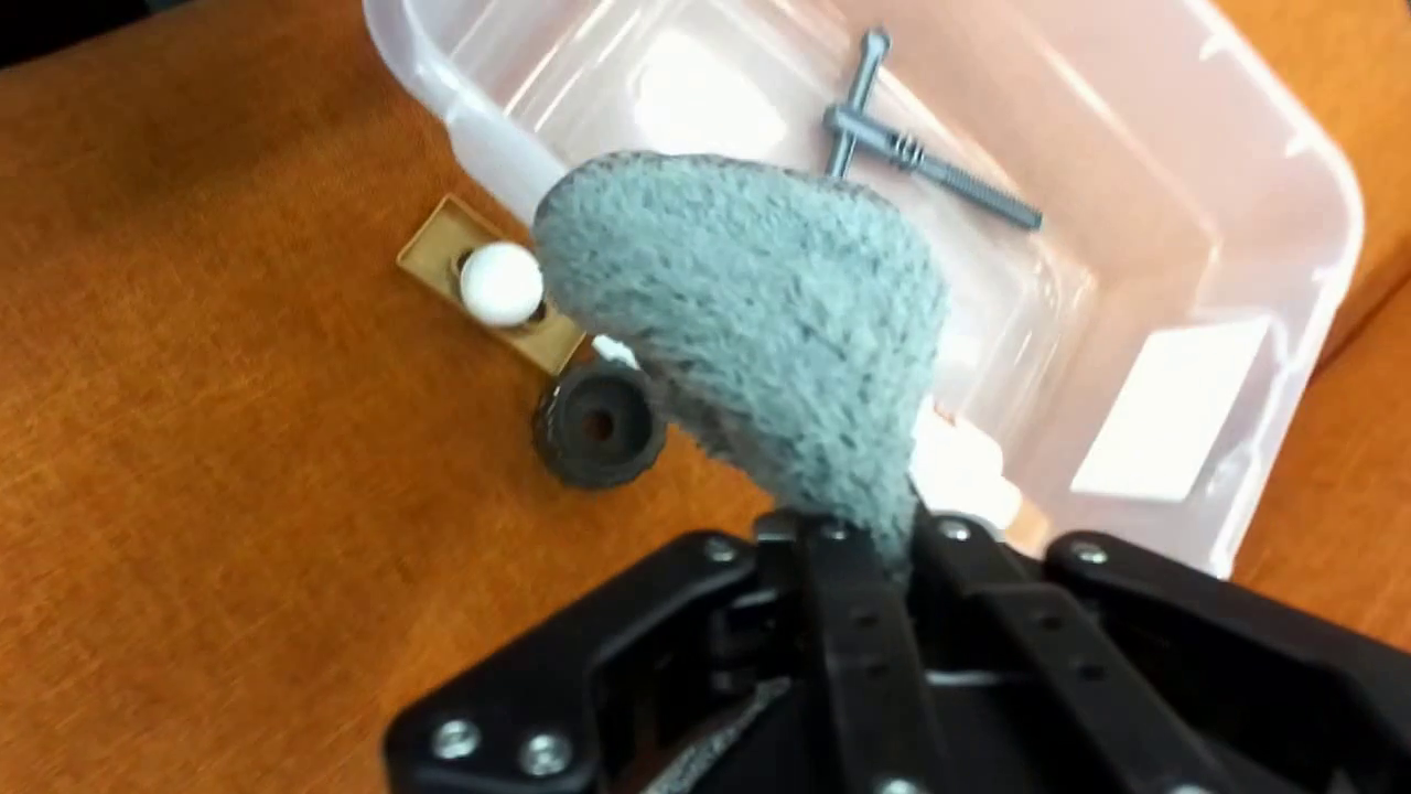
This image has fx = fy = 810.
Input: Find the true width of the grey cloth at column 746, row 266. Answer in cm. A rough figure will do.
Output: approximately 7 centimetres
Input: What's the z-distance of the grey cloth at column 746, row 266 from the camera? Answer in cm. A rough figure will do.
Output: approximately 14 centimetres
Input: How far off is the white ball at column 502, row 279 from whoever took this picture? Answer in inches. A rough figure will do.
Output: approximately 14 inches
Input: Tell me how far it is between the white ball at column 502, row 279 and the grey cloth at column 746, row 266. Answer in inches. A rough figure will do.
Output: approximately 9 inches
